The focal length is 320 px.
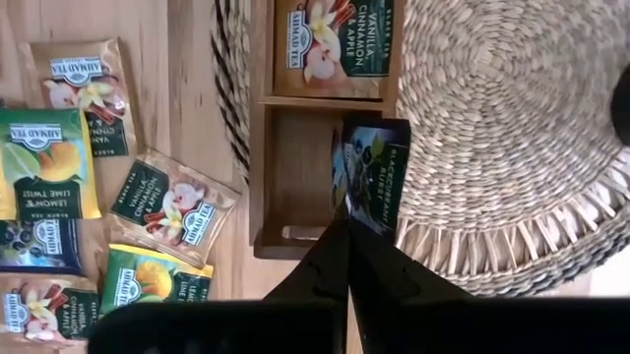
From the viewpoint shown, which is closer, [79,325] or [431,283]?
[431,283]

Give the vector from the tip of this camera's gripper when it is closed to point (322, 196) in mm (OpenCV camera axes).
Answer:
(-10, -7, 107)

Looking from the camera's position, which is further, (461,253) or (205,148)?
(461,253)

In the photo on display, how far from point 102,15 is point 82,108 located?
2.44 inches

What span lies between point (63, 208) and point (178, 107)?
0.352 feet

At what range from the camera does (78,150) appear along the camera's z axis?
0.695ft

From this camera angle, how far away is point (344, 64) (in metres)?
0.18

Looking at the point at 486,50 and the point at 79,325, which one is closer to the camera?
the point at 486,50

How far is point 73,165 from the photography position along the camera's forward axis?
8.40 inches

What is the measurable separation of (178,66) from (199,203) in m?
0.10

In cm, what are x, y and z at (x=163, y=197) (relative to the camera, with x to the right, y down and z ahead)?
(-11.3, 1.3, 22.6)

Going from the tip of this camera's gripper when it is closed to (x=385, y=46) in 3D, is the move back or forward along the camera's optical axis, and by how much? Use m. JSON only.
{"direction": "forward", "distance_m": 0.057}

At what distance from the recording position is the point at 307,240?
6.90 inches

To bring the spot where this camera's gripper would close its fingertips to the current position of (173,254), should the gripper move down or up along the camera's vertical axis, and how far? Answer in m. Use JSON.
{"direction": "down", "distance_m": 0.037}

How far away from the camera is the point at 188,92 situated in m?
0.22

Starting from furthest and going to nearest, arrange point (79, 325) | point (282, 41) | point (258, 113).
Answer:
point (79, 325), point (282, 41), point (258, 113)

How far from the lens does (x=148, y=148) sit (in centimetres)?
22.1

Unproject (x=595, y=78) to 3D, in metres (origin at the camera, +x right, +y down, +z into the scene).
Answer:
(0.195, -0.072, 0.226)

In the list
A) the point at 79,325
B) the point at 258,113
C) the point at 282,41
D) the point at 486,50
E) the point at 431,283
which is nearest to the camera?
the point at 431,283

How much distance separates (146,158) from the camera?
0.728 ft

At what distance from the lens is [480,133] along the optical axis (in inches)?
8.98

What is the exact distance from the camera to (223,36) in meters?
0.21

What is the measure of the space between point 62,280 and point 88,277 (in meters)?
0.02

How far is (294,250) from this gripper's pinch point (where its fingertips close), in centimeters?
6.6

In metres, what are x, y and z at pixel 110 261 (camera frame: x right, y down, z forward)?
(-0.155, 0.061, 0.232)

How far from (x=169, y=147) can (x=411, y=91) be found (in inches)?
6.80

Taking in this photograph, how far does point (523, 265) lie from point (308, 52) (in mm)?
231
